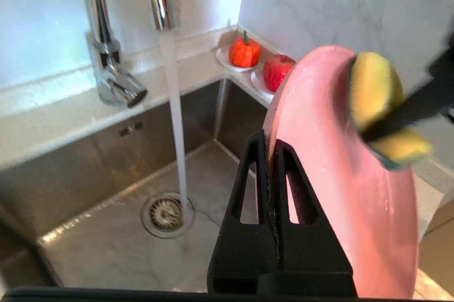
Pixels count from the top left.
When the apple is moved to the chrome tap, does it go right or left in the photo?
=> left
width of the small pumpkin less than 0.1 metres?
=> Yes.
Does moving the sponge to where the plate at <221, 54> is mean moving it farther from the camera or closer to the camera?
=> farther
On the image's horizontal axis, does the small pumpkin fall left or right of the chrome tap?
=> right
